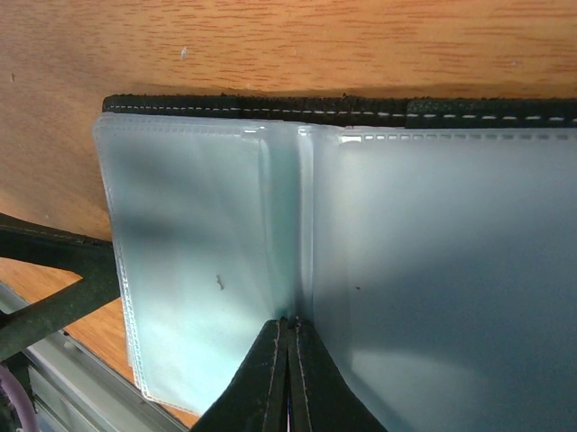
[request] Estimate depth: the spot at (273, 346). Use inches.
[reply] 3.0 in
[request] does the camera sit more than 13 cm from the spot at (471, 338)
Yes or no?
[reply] no
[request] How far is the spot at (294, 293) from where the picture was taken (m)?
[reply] 0.086 m
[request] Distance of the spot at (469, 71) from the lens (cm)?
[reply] 6.2 cm
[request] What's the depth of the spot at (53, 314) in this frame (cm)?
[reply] 11.9 cm
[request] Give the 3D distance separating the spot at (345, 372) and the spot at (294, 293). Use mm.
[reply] 22 mm
